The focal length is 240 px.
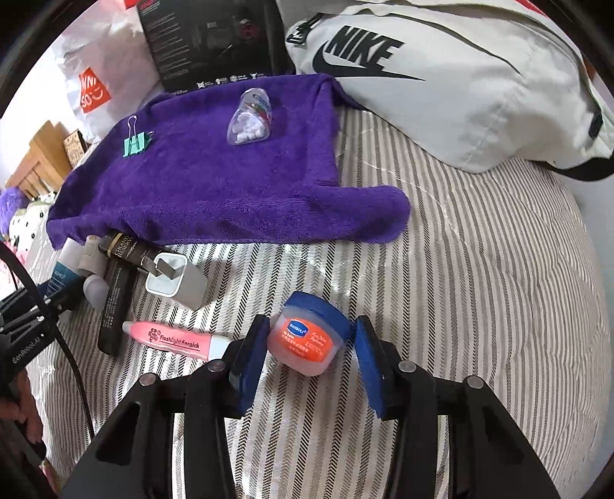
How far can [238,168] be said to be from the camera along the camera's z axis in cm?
18.2

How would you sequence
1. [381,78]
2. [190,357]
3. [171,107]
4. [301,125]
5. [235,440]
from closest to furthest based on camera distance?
[235,440], [190,357], [381,78], [301,125], [171,107]

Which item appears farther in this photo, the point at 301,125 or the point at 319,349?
the point at 301,125

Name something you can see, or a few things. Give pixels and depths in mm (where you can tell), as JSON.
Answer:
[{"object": "white charger", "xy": [174, 285], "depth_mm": 112}, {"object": "blue lid", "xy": [320, 308], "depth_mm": 111}, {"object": "pink earpick", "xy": [172, 340], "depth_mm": 113}, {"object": "Nike bag", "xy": [441, 76]}]

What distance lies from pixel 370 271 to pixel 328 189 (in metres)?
0.056

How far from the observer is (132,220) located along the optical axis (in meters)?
0.129

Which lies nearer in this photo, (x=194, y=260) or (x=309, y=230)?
(x=309, y=230)

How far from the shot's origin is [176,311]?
13.4 centimetres

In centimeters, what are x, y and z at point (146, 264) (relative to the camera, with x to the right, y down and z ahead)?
(-9.0, 0.2, 10.5)

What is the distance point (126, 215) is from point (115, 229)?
2.9 cm

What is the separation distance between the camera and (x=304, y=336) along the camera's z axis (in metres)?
0.105

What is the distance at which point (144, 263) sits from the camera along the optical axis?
0.104 meters

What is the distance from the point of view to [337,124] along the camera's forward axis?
20.6 centimetres

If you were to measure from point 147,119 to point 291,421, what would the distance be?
38.9 cm

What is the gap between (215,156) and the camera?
0.633ft

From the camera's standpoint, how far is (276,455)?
0.304 feet

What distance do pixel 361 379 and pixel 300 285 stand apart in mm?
64

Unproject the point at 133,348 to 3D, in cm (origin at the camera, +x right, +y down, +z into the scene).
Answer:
(-12.4, 6.0, 12.1)
